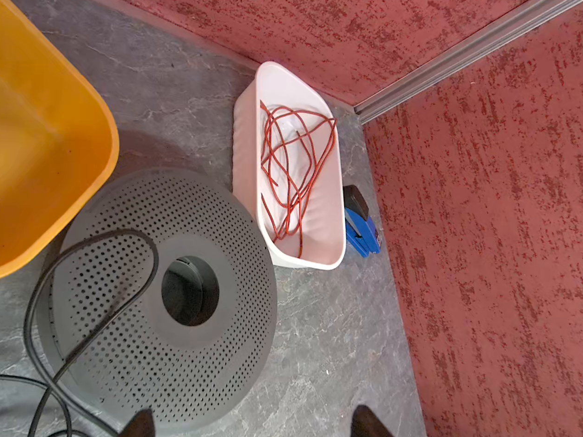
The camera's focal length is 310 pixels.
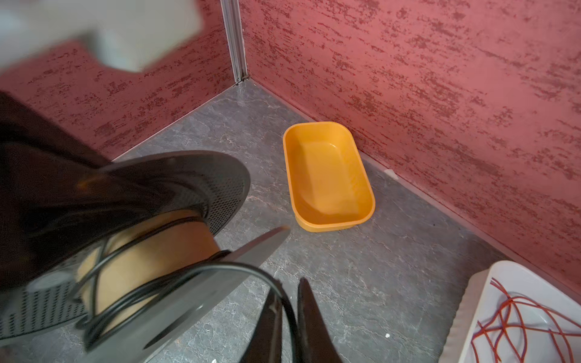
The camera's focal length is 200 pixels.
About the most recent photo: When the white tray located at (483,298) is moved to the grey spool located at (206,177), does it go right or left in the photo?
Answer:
Left
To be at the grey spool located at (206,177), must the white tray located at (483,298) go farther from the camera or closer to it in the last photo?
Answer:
Closer
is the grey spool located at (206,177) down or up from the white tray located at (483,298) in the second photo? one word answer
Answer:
Up
